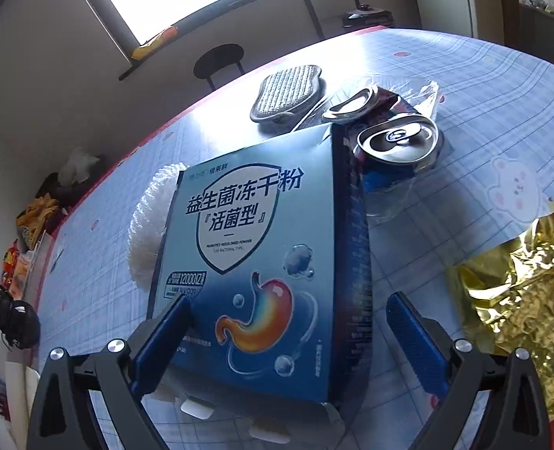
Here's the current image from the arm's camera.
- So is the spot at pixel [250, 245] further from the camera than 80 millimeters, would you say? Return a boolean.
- True
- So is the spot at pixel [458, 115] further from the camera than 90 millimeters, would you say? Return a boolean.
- True
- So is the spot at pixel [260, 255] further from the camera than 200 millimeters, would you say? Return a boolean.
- False
